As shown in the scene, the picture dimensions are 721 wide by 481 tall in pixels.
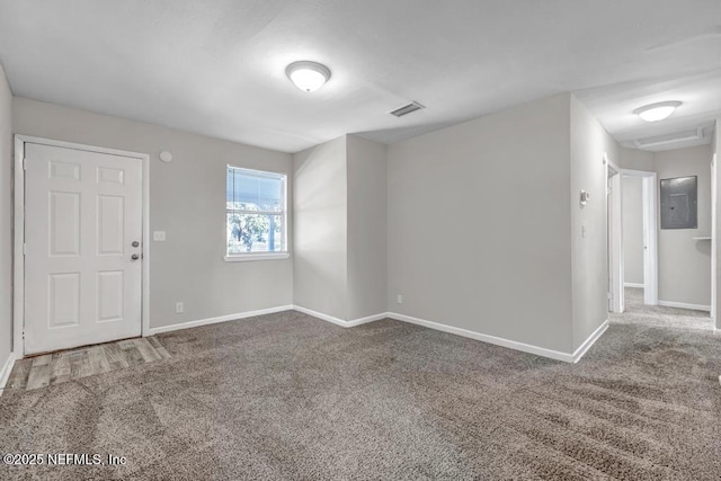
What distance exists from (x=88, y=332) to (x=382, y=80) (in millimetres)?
3957

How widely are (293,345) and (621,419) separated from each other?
278 cm

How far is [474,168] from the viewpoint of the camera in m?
3.71

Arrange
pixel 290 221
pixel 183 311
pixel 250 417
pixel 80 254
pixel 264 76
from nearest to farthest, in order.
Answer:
pixel 250 417 → pixel 264 76 → pixel 80 254 → pixel 183 311 → pixel 290 221

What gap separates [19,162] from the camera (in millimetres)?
3104

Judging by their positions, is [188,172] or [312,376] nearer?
[312,376]

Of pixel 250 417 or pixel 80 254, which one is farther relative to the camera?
pixel 80 254

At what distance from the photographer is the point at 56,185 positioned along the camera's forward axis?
3.32 m

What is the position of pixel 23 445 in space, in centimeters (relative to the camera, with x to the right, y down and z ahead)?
(-189, 115, 183)

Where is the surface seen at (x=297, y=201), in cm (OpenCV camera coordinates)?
(-97, -61, 511)

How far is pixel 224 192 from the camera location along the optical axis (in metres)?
4.52

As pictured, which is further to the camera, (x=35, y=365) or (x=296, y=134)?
(x=296, y=134)

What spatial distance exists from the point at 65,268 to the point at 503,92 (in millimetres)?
4652

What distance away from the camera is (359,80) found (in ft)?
9.24

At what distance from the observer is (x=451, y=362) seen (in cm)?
305

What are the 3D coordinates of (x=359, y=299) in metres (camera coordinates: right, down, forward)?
(-0.01, 0.79, 4.41)

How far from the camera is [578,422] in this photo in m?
2.04

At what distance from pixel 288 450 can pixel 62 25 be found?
2948 millimetres

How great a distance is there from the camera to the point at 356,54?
2406mm

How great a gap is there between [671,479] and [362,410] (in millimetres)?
1616

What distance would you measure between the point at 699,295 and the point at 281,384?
20.6 feet

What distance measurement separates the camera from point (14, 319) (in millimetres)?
3082

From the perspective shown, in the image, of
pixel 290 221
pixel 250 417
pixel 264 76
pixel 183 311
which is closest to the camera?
pixel 250 417
